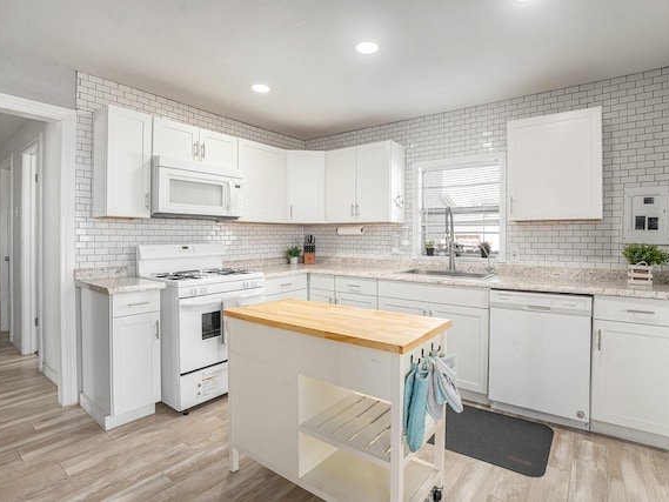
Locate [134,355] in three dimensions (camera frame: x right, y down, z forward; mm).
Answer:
(-1370, 719, 2743)

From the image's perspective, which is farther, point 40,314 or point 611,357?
point 40,314

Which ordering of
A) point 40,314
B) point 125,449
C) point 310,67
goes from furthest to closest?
point 40,314
point 310,67
point 125,449

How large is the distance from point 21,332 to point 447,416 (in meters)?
4.41

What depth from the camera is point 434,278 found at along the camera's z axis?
313 centimetres

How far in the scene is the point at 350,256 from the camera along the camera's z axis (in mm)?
4590

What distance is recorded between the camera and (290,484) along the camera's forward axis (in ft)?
6.73

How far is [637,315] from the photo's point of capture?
2.35 metres

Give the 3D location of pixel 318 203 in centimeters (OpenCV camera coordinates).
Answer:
(-18, -52, 441)

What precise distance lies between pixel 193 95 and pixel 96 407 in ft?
8.38

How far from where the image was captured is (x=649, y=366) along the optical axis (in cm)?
232

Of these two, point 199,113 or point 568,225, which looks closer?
point 568,225

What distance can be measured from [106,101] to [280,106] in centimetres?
142

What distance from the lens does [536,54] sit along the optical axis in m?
2.61

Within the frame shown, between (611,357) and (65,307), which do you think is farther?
(65,307)

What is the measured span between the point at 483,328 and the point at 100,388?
2.76m

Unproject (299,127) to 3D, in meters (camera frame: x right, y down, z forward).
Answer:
(-0.39, -1.38, 4.42)

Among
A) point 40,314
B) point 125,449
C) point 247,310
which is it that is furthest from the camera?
point 40,314

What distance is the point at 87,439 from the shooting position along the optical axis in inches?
99.8

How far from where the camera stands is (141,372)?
2780 mm

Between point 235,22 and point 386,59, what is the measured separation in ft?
3.37

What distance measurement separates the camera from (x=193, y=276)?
310 centimetres

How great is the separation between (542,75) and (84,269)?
3768 millimetres
